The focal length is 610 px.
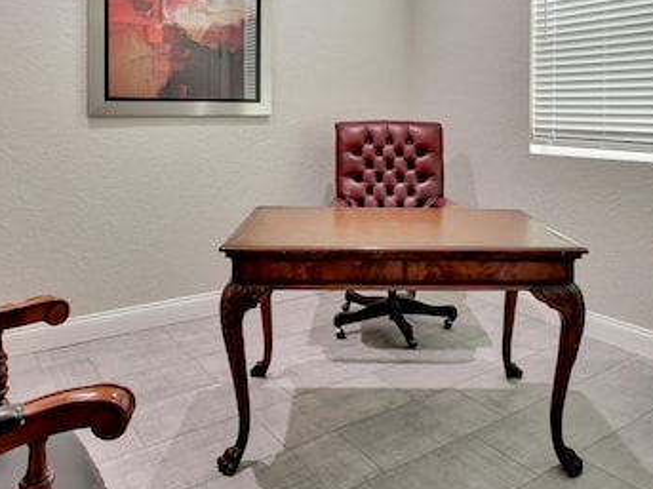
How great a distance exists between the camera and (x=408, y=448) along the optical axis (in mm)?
2286

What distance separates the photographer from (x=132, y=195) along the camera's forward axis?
11.4 feet

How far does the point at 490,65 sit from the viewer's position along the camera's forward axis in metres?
3.70

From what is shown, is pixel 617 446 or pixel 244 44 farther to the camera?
pixel 244 44

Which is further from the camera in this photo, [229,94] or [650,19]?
[229,94]

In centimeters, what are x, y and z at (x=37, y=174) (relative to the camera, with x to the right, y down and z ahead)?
(-145, -37, 319)

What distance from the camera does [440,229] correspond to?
221cm

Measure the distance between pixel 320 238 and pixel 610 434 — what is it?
134 cm

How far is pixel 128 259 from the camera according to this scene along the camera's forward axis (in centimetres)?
352

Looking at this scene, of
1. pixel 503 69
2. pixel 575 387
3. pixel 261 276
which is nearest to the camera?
pixel 261 276

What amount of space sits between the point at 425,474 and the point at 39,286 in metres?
2.21

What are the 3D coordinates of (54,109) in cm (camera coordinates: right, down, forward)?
(-138, -70, 319)

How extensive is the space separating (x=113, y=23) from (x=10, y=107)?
0.67 m

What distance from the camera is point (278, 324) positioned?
3.62 m

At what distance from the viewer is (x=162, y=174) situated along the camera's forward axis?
11.6ft

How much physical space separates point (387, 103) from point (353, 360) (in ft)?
6.62

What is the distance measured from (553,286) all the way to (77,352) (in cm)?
244

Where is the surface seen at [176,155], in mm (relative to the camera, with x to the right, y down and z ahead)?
(-854, -524, 3563)

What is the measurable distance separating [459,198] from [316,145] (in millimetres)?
1032

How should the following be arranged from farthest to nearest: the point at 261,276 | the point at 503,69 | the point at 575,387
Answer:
the point at 503,69 → the point at 575,387 → the point at 261,276

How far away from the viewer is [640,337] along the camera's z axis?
3.02 meters

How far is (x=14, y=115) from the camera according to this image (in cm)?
309
